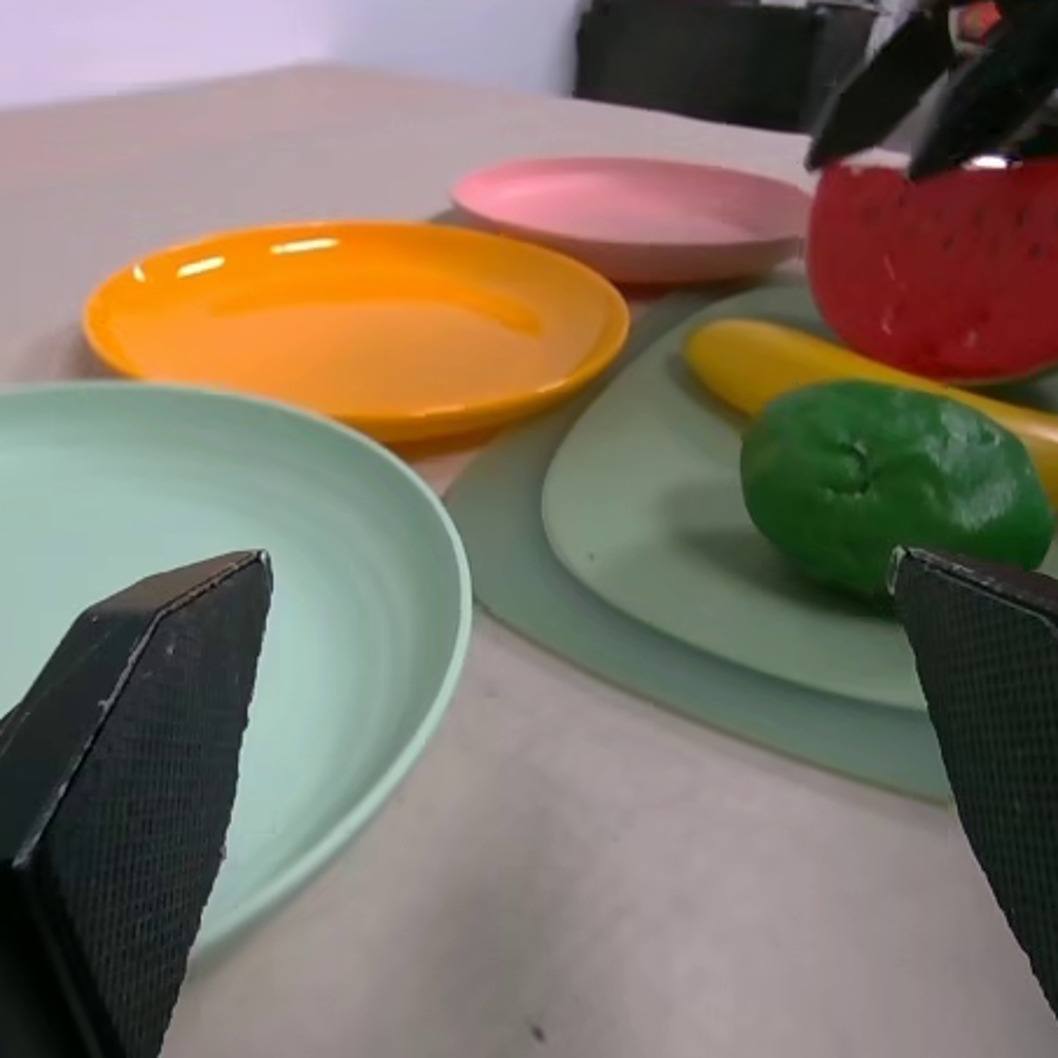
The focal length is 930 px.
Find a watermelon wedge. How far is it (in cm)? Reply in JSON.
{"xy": [975, 274], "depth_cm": 31.0}
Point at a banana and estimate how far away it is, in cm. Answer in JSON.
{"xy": [746, 358], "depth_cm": 30.3}
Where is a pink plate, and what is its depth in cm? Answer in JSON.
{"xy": [643, 218], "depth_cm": 50.8}
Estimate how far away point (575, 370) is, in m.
0.30
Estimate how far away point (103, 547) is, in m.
0.23
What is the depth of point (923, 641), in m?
0.09
